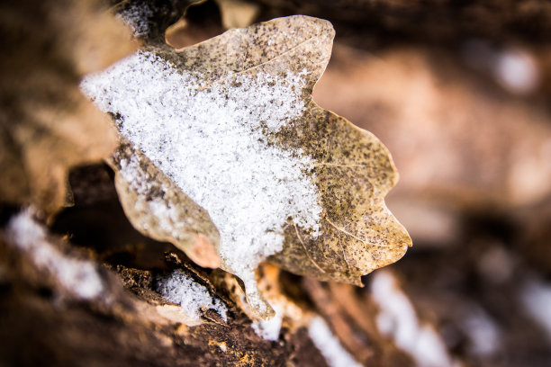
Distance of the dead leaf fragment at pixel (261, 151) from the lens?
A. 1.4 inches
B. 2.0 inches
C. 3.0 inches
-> C
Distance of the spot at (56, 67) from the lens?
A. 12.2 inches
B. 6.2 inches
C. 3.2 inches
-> C
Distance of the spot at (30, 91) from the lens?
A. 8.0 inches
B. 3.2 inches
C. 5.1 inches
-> B
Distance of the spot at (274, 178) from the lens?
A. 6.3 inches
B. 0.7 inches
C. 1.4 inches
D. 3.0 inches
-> D
